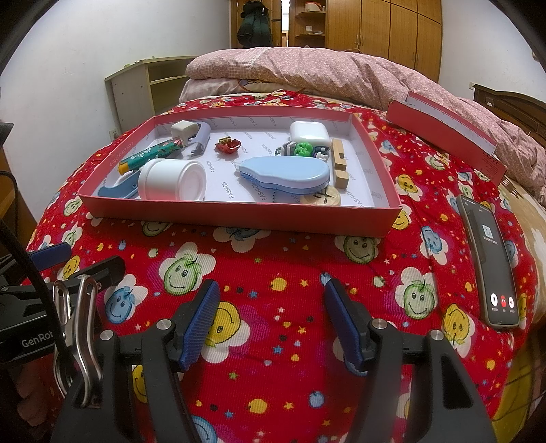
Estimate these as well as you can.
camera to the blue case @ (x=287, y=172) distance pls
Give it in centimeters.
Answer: approximately 15.2 cm
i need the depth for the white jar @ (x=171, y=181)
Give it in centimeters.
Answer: approximately 12.8 cm
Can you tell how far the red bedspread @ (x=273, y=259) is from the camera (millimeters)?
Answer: approximately 135 mm
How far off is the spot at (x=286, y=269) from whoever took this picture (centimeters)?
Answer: approximately 13.0 cm
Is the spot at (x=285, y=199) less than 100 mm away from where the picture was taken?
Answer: no
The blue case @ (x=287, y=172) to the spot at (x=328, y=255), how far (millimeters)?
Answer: approximately 67 mm
